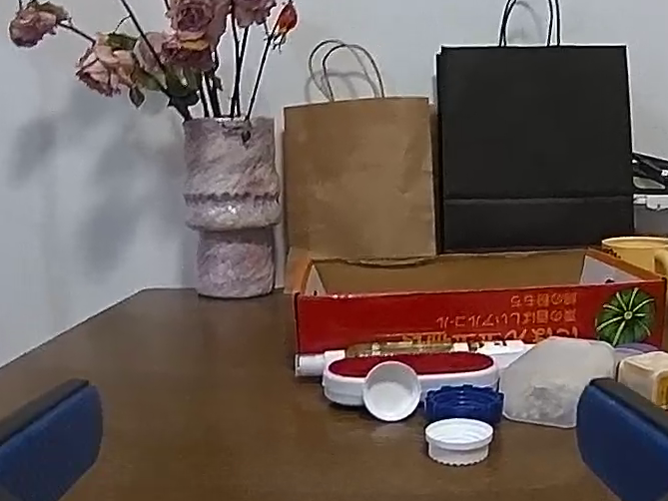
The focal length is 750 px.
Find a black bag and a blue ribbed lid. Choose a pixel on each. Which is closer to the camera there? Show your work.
Black bag: at (533, 146), depth ≈ 93.5 cm
Blue ribbed lid: at (461, 402), depth ≈ 48.4 cm
Depths: 48.4 < 93.5
Closer to the camera: blue ribbed lid
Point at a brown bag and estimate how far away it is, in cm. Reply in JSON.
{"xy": [358, 176], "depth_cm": 100.4}
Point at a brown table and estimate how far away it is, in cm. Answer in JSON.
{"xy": [187, 435], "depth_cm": 48.8}
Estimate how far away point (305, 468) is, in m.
0.435
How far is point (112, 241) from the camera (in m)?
1.110
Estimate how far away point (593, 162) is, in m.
0.925
